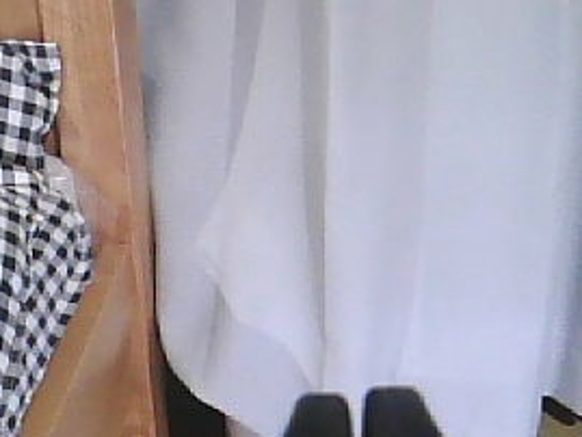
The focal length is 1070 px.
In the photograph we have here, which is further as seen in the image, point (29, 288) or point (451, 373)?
point (451, 373)

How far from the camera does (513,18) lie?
3.065 ft

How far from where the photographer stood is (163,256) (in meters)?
1.072

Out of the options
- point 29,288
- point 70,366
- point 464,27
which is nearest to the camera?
point 29,288

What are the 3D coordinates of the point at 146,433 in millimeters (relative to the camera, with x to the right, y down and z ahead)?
(-153, 229, 1156)

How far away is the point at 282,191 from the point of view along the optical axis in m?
1.031

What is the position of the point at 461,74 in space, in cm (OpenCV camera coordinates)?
(15.6, -13.1, 96.8)

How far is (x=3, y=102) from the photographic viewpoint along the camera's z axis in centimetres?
89.4

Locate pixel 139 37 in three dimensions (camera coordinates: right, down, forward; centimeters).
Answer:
(-13.9, -16.6, 99.2)

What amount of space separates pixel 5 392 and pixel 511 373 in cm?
56.4

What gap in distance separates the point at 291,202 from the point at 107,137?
0.624ft

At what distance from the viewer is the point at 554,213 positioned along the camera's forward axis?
3.340 ft

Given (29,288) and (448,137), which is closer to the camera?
(29,288)

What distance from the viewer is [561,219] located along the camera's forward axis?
102.8cm

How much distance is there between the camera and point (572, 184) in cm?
101.7

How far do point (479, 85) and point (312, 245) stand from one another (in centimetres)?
22.1

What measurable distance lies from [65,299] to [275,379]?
0.292 m

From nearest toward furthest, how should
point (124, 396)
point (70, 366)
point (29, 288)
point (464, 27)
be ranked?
point (29, 288)
point (70, 366)
point (464, 27)
point (124, 396)

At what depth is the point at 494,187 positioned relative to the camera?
1014 mm

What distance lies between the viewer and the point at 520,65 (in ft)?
3.128

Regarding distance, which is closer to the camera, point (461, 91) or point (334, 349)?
point (461, 91)

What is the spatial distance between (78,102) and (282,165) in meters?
0.202

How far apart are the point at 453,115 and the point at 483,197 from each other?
90 millimetres
